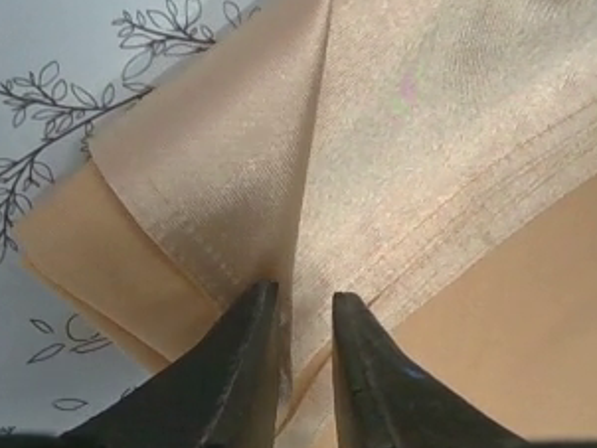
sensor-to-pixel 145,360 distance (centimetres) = 16
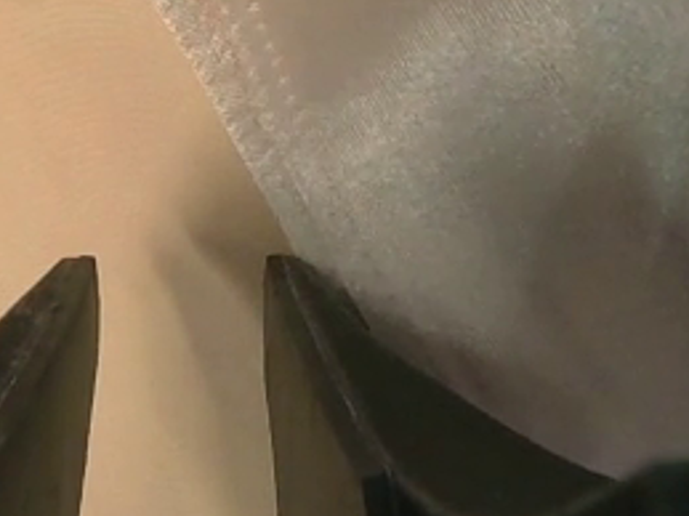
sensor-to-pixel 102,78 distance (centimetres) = 16
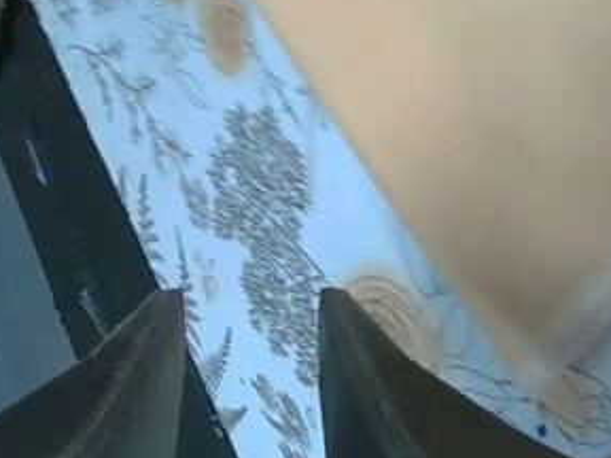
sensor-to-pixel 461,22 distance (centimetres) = 17
